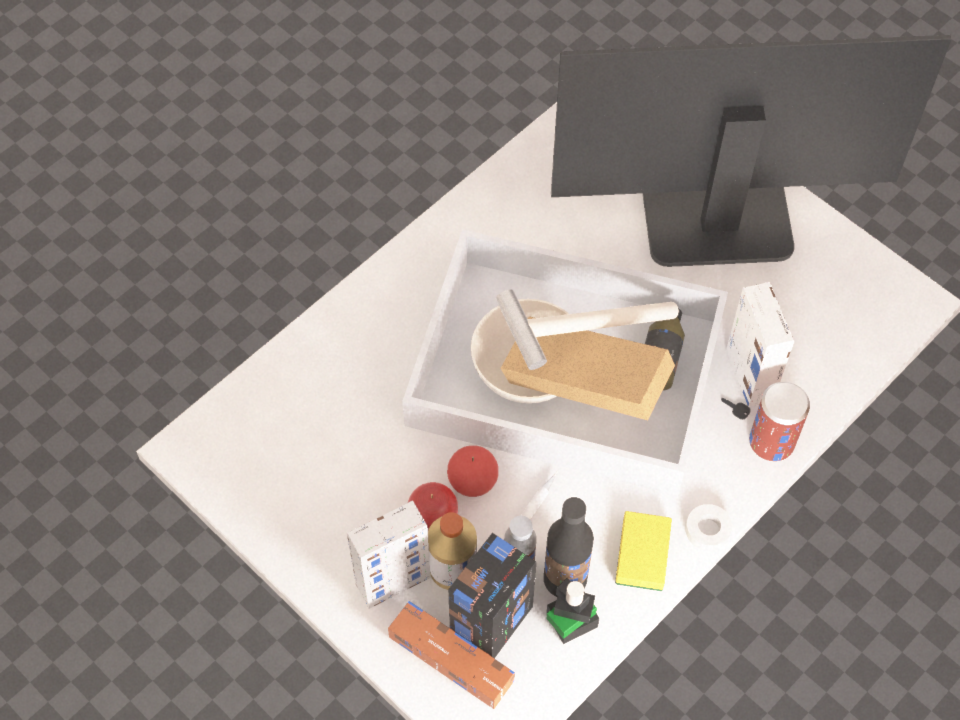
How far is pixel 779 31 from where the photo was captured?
379.0 centimetres

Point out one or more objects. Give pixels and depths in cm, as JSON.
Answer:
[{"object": "marker", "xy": [538, 498], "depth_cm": 221.9}, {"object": "box", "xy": [492, 595], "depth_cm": 199.3}]

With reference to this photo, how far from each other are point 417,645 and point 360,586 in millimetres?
113

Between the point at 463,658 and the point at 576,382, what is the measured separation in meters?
0.402

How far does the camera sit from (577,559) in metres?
2.044

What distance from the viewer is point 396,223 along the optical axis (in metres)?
3.517

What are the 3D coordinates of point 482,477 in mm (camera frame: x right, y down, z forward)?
(3, 160, 2187)

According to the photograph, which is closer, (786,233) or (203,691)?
(786,233)

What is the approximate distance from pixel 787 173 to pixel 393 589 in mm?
847

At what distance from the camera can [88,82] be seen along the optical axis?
3710mm

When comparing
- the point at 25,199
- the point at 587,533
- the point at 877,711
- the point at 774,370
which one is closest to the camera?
the point at 587,533

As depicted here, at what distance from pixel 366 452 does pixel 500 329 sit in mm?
267

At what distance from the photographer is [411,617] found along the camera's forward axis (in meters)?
2.109

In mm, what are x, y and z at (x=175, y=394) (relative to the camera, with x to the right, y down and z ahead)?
(-628, 71, 3306)

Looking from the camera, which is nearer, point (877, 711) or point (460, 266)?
point (460, 266)

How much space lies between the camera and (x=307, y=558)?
2190 mm

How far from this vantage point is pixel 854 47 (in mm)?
2128

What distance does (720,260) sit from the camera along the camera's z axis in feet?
7.936
